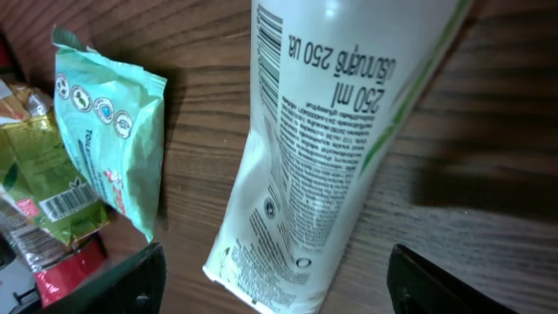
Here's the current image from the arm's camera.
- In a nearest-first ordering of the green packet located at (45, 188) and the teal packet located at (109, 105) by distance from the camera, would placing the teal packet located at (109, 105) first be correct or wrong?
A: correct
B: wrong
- A
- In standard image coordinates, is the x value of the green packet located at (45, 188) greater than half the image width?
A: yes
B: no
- B
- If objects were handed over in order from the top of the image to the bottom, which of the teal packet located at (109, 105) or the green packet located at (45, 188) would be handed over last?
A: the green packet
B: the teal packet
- A
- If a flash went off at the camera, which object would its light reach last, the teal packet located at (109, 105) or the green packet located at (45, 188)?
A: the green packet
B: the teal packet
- A
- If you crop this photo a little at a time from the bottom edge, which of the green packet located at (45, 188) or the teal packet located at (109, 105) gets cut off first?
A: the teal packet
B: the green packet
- B
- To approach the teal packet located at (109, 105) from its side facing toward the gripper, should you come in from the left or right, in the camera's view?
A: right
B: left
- A
